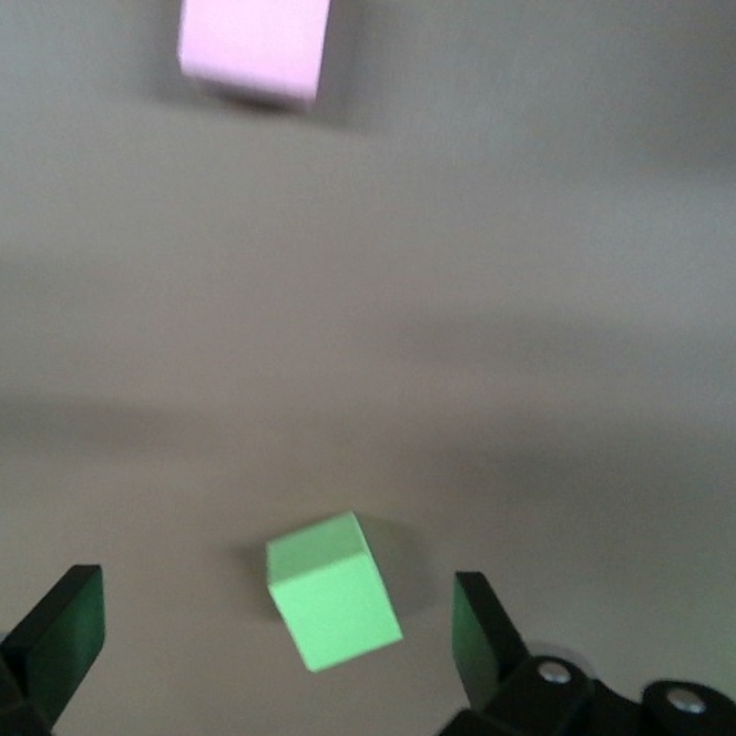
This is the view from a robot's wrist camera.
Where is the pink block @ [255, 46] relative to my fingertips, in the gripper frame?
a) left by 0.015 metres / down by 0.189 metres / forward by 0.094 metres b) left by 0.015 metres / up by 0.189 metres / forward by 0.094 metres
b

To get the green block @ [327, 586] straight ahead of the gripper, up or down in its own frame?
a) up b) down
b

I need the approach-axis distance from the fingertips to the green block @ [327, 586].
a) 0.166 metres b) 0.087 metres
a

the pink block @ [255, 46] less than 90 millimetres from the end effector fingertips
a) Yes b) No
b

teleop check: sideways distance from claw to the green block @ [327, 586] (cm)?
Right by 1.6 centimetres

